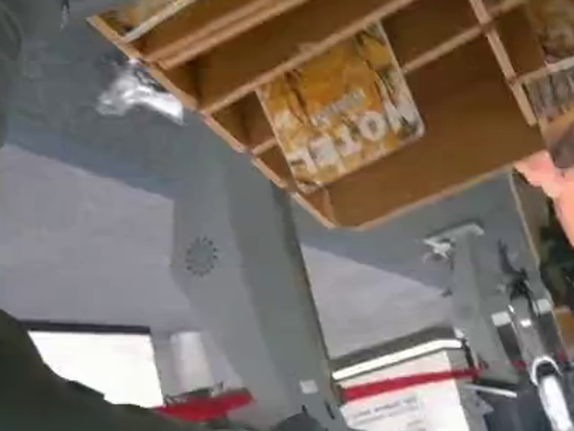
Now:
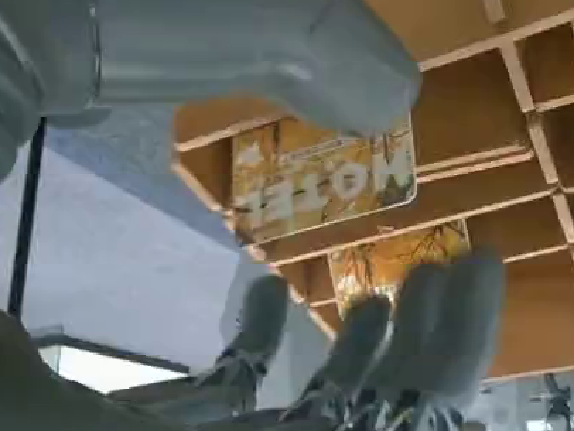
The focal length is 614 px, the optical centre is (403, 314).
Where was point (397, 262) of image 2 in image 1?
[327, 85]
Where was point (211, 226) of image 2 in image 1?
[134, 175]
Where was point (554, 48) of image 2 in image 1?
out of view
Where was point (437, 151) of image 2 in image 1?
out of view
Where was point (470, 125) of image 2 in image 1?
out of view
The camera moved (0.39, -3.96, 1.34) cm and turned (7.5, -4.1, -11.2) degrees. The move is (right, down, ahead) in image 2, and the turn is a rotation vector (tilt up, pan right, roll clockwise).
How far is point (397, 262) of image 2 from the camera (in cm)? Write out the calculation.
In image 1: (327, 85)
Lens distortion: small
Corrected for the turn = (327, 85) rotated by (-7.5, 4.1, 11.2) degrees = (409, 167)
Shift in y = 167 - 262 = -95 px
Pixels from centre = 167 - 314 = -147 px
Depth = (focal length * move down - pixels from centre * move ahead) / shift = (614 * (-3.96) - (-147) * 1.34) / (-95) = (-2431.44 - (-196.98)) / (-95) = -2234.46 / (-95) = 23.5 cm
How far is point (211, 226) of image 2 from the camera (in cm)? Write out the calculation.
In image 1: (134, 175)
Lens distortion: small
Corrected for the turn = (134, 175) rotated by (-7.5, 4.1, 11.2) degrees = (213, 217)
Shift in y = 217 - 226 = -9 px, too small to triangulate
Depth by eye: about 218.7 cm
